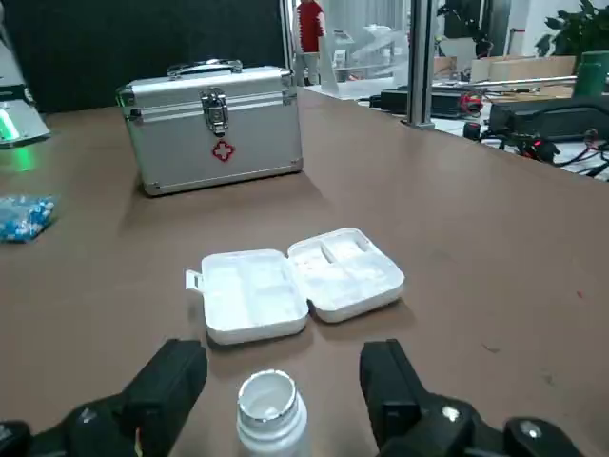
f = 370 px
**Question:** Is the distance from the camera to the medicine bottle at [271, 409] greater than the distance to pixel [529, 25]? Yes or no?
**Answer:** No

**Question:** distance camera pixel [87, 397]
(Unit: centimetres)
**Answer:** 23.5 cm

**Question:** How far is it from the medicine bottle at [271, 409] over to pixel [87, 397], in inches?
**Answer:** 5.7 in

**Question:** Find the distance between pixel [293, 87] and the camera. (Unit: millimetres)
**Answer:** 542 mm

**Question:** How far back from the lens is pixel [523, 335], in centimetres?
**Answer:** 25.3 cm

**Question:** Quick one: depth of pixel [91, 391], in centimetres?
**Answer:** 23.9 cm

